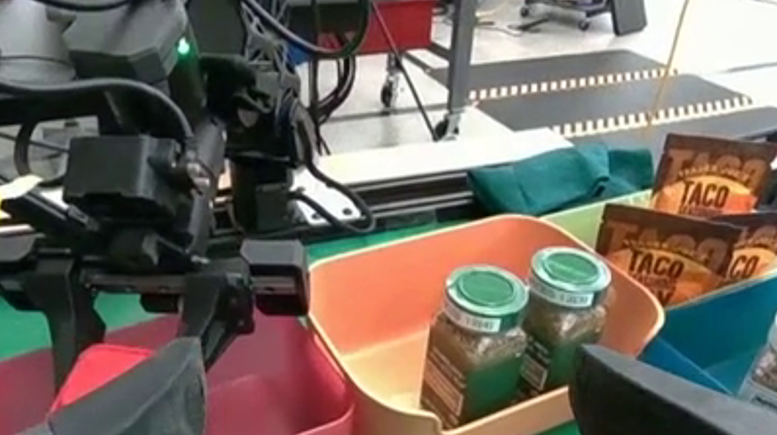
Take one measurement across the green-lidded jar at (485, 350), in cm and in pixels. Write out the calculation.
True size: about 5.2 cm
Edge pixels: (430, 339), (522, 358)
Apparent size = sqrt((522 - 430)^2 + (358 - 339)^2) = 94 px
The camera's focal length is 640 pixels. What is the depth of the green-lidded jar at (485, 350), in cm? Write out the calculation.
Depth = focal length * true size / apparent size = 640 * 5.2 / 94 = 35.4 cm
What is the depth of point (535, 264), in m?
0.366
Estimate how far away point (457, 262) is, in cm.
46.4
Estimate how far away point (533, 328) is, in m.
0.371
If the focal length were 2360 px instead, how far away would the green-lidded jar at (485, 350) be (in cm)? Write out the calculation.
Depth = focal length * true size / apparent size = 2360 * 5.2 / 94 = 130.6 cm
